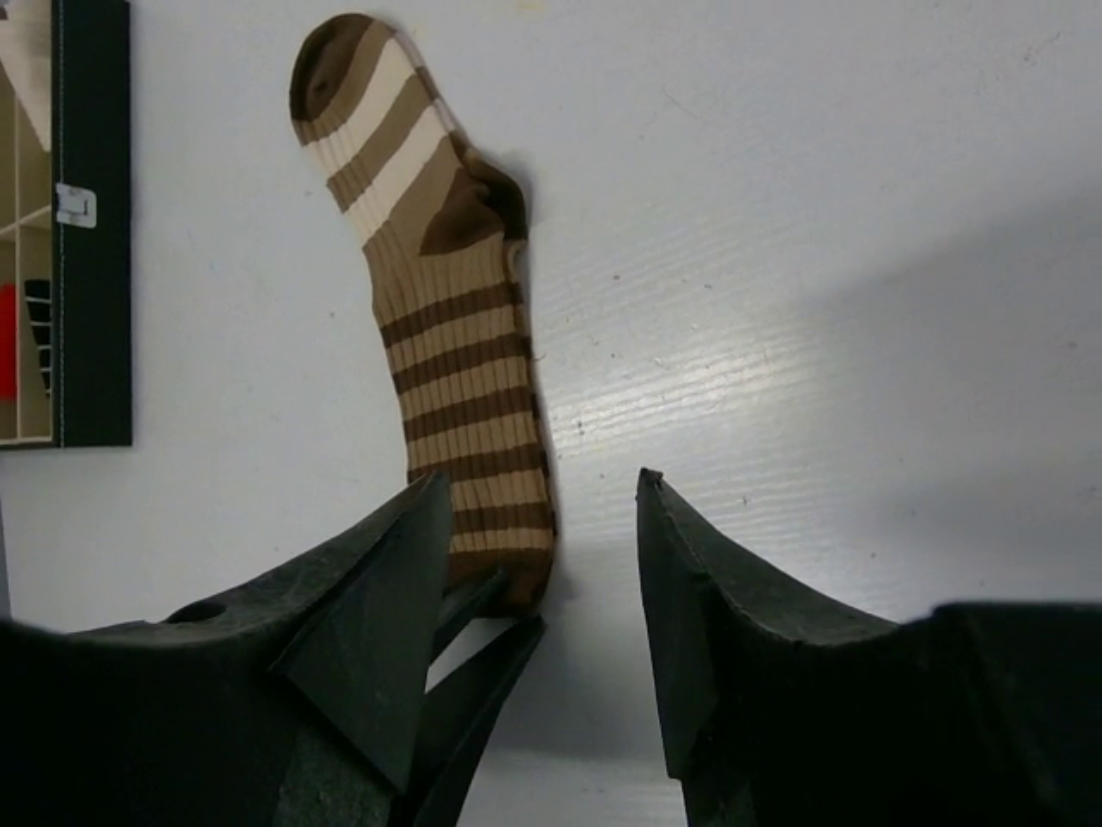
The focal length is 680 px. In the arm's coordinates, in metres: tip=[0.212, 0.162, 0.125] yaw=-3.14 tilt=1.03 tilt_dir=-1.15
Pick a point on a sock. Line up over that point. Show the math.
Sock: at (438, 219)
Where the gripper would land: (738, 467)
Offset right in the picture ≈ -0.138 m
Offset up in the picture ≈ 0.111 m
Picture right, in the arm's axes = (cos(yaw), sin(yaw)) = (cos(-3.14), sin(-3.14)) = (-1.000, -0.002)
Picture up, in the arm's axes = (-sin(yaw), cos(yaw)) = (0.002, -1.000)
Move = offset right × picture right + offset up × picture up = -0.138 × (-1.000, -0.002) + 0.111 × (0.002, -1.000) = (0.138, -0.111) m
New position = tip + move = (0.212, 0.162) + (0.138, -0.111) = (0.350, 0.051) m
Distance to move = √(0.138² + (-0.111)²) = 0.177 m
Lined up before moving (within 0.02 m)? 0.177 ≥ 0.02, so no
